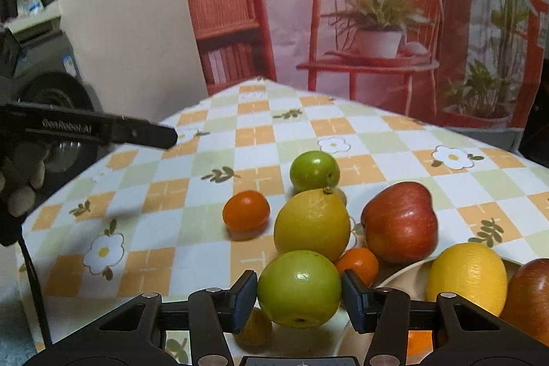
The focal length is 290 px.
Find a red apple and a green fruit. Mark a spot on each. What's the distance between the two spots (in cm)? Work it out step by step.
Red apple: at (399, 223), depth ≈ 18.9 cm
Green fruit: at (299, 289), depth ≈ 12.4 cm
Gap across the image ≈ 7.2 cm
Depth gap = 18.9 - 12.4 = 6.5 cm
Total distance = sqrt(gap across the image^2 + depth gap^2) = sqrt(7.2^2 + 6.5^2) = 9.7 cm
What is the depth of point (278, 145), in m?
0.373
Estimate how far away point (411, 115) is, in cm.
90.2
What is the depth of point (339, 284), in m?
0.134
